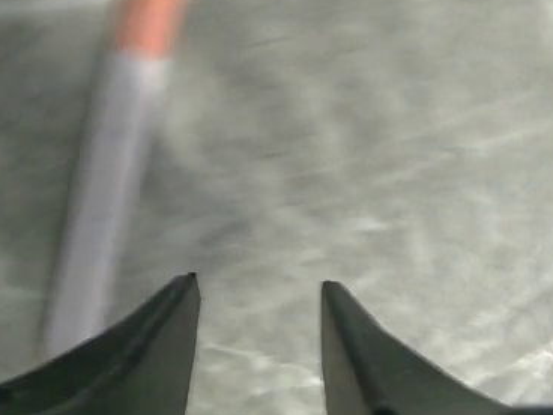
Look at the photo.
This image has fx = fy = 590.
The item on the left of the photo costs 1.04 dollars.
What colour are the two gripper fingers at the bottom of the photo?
Black
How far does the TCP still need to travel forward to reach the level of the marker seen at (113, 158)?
0.027 metres
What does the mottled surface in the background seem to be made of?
Stone, or something stone-like
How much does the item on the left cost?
1.04 dollars
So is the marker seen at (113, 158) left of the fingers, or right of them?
left
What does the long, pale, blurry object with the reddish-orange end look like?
A marker
